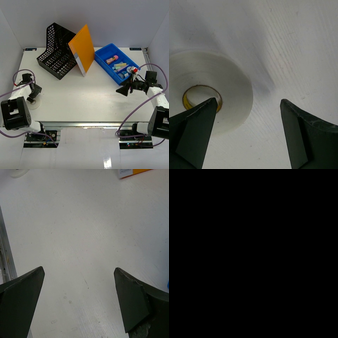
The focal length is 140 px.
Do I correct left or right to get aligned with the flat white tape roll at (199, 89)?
left

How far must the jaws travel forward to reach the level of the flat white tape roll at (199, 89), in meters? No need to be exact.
0.01 m

